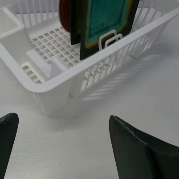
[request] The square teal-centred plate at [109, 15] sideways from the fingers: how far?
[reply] 10.5 centimetres right.
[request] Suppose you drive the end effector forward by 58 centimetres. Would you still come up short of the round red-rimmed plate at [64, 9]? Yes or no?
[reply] No.
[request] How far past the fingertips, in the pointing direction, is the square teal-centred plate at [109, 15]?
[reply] 36.2 centimetres.
